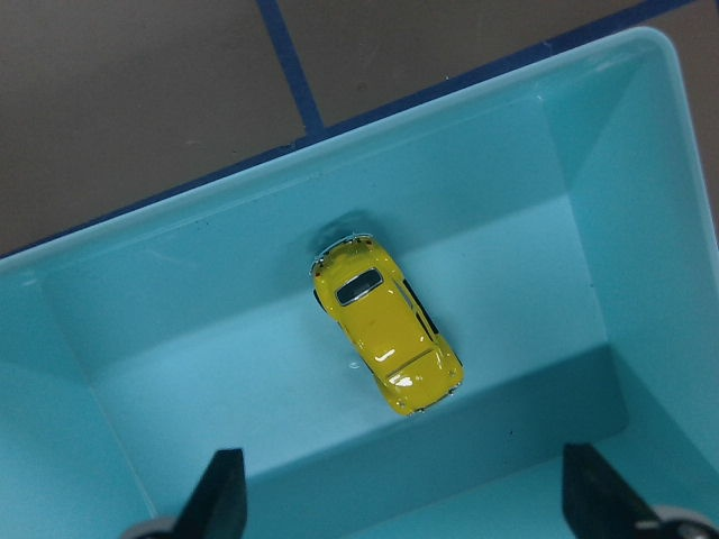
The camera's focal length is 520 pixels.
| the yellow beetle car at (363, 291) span across | 42 millimetres |
| the yellow beetle car at (363, 291) length | 107 millimetres |
